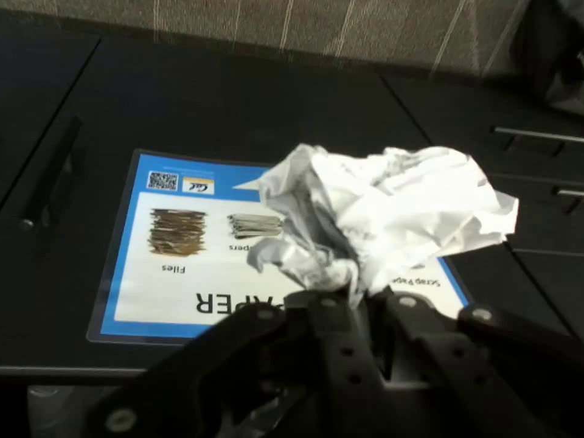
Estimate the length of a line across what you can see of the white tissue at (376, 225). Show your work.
True span ~ 7.3 cm
Opposite edges: (284, 224), (513, 227)
Span in the image = sqrt((513 - 284)**2 + (227 - 224)**2) = 229 px
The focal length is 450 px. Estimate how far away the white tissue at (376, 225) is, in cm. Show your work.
Depth = focal length * true span / span in the image = 450 * 7.3 / 229 = 14.3 cm
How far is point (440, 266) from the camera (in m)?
0.393
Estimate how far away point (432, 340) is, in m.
0.107
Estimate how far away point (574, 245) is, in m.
0.457
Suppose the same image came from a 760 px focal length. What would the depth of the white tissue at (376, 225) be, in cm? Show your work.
Depth = focal length * true span / span in the image = 760 * 7.3 / 229 = 24.2 cm
